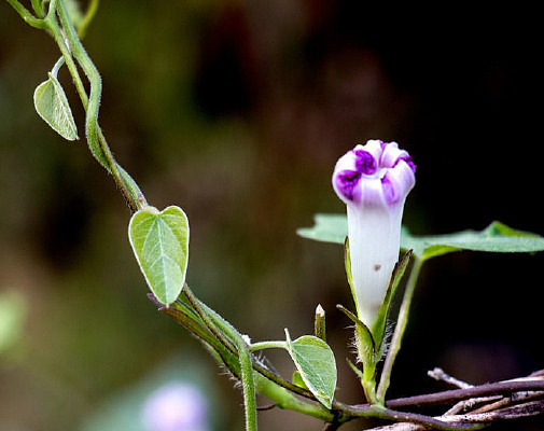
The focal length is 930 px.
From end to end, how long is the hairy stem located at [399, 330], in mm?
30 millimetres.
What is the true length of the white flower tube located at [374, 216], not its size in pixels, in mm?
34 millimetres.
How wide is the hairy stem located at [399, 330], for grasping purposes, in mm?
2 millimetres.
